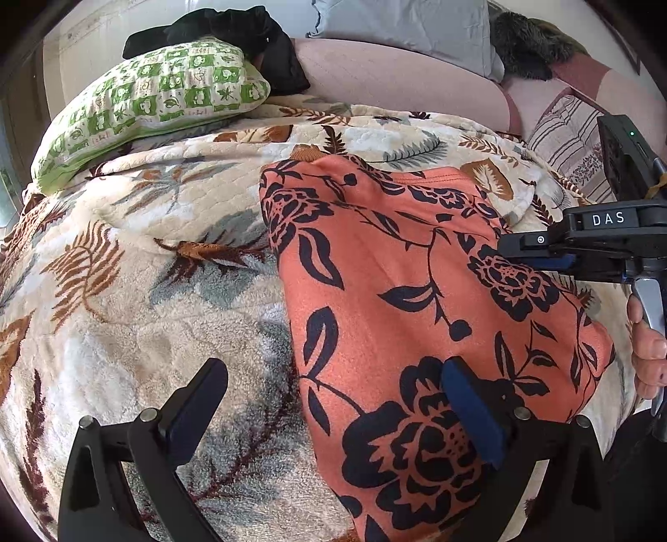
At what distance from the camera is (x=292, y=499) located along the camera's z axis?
97 millimetres

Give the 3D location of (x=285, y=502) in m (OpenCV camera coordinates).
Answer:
(-0.024, 0.111, 0.096)

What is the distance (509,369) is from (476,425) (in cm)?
4.7

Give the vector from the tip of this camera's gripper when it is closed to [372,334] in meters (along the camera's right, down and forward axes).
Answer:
(0.016, -0.016, -0.030)

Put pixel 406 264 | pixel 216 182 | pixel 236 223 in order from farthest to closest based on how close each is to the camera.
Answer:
pixel 216 182 > pixel 236 223 > pixel 406 264

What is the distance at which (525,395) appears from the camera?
0.294ft

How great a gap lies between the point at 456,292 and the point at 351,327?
0.212ft

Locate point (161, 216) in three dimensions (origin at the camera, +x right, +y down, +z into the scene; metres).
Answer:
(-0.181, -0.075, 0.219)

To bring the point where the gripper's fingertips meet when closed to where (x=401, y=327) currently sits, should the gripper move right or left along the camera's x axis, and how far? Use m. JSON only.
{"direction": "right", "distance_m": 0.030}

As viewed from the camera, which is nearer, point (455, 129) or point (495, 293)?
point (495, 293)

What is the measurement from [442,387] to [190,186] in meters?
0.316

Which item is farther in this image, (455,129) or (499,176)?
(455,129)

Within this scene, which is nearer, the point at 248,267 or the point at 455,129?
the point at 248,267

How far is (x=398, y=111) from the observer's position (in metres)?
0.492

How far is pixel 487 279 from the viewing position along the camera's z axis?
0.139m

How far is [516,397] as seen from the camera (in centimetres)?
8.9

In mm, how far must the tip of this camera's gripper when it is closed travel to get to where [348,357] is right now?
37

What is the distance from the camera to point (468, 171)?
1.193ft

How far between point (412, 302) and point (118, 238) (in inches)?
10.31

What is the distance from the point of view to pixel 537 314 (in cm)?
12.5

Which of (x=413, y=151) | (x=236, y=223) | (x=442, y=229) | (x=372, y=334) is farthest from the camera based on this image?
(x=413, y=151)

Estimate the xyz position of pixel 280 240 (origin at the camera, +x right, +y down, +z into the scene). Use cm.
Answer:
(-2.7, -2.4, 13.2)

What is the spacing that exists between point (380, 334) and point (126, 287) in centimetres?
19.8

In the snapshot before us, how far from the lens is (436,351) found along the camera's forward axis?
104mm

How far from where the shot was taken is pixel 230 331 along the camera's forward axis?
152mm

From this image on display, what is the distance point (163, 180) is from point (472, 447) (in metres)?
0.395

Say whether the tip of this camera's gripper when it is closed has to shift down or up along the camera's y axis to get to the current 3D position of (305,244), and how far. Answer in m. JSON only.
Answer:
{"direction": "up", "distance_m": 0.055}
